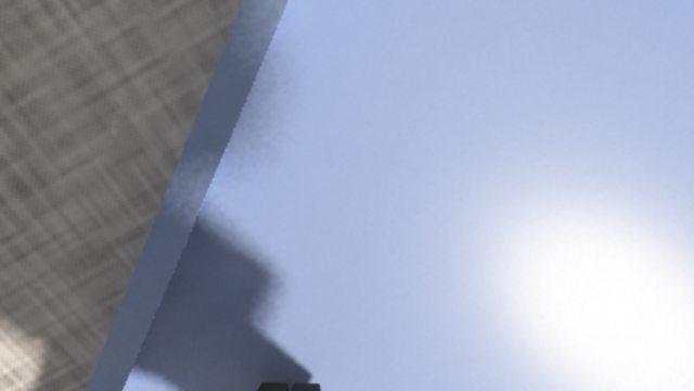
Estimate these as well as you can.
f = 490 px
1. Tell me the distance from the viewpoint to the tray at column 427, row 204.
Roughly 10.0 cm.
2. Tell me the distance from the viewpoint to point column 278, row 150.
Roughly 9.3 cm.
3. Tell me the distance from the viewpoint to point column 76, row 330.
Roughly 10.4 cm.
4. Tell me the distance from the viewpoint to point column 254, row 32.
Roughly 7.9 cm.
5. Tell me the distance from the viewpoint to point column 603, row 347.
Roughly 11.8 cm.
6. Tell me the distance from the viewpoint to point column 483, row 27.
Roughly 9.0 cm.
